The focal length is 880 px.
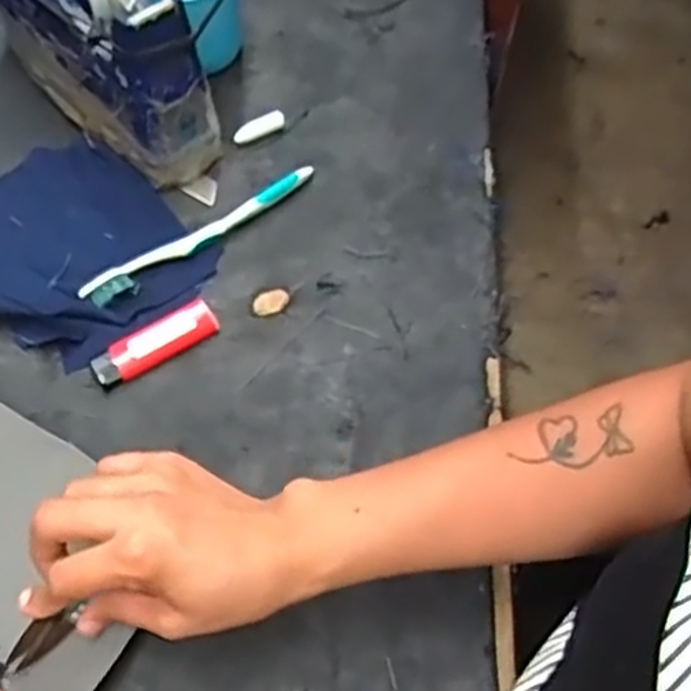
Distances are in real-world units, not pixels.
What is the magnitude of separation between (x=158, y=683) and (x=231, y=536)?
113 millimetres

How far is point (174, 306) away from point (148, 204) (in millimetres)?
77

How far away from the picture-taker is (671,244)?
168.7 cm

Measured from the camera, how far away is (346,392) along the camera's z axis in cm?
52.8

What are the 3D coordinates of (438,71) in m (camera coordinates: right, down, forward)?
(0.066, -0.198, 0.670)

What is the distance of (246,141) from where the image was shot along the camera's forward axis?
0.628m

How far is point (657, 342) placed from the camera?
1548 mm

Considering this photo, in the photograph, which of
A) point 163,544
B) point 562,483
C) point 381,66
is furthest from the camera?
point 381,66

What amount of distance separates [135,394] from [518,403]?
40.71 inches

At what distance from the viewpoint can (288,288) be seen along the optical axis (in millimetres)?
568

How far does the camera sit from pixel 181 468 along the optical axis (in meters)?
0.396

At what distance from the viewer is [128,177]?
590mm

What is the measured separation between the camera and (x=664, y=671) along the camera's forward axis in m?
0.252

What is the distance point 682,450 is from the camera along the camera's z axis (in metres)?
0.391

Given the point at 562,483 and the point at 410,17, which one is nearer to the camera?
the point at 562,483

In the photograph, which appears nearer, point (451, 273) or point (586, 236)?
point (451, 273)

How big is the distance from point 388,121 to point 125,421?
29.3 centimetres

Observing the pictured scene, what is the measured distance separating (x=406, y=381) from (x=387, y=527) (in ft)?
0.511

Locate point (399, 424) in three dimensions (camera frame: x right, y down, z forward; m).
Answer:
(0.031, 0.047, 0.520)

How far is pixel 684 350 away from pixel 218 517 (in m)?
1.341

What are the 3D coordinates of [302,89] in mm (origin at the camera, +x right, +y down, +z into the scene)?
(-33, -184, 655)

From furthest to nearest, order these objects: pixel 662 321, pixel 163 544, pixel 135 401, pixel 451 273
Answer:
1. pixel 662 321
2. pixel 451 273
3. pixel 135 401
4. pixel 163 544

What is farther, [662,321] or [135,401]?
[662,321]
